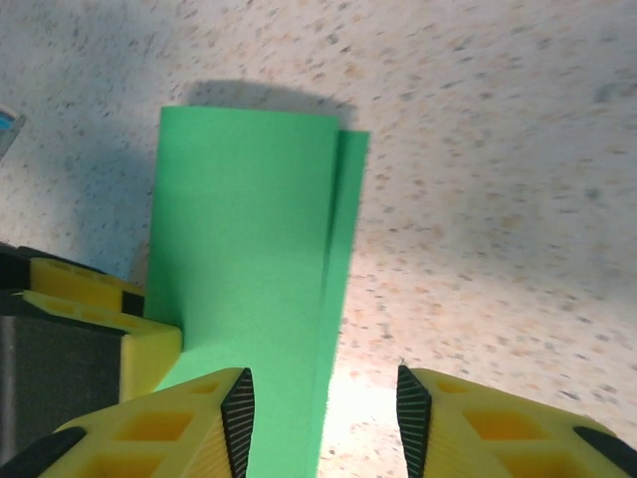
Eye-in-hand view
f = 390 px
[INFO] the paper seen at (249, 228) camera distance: 0.16 m
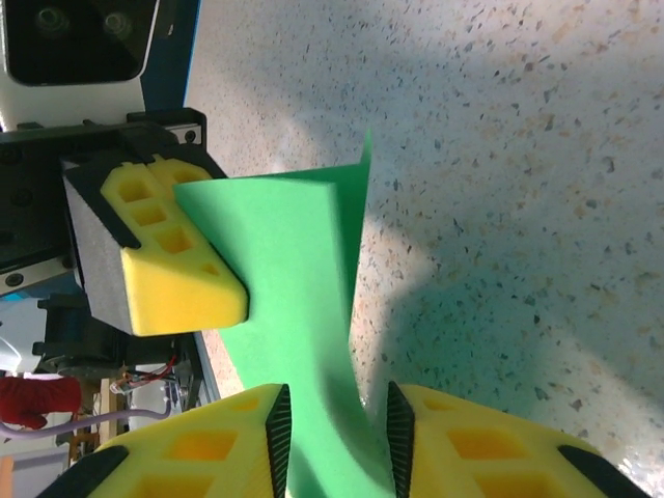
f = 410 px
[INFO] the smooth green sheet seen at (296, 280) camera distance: 0.11 m
